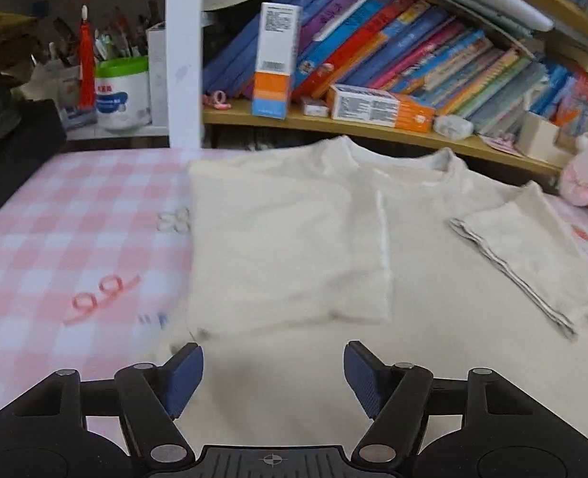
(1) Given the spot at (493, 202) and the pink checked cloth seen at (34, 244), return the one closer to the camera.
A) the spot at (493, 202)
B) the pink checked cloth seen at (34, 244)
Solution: B)
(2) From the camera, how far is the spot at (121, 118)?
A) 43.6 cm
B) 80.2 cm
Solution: A)
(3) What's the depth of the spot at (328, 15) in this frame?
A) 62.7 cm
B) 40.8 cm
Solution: B)
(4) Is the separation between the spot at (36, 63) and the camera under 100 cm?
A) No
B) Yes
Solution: B)
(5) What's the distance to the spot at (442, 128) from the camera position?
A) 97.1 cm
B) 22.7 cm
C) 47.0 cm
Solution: C)
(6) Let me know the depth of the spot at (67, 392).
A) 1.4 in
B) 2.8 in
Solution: B)
